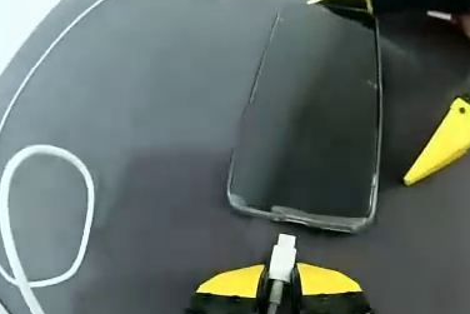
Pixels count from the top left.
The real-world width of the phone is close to 7.8 cm.
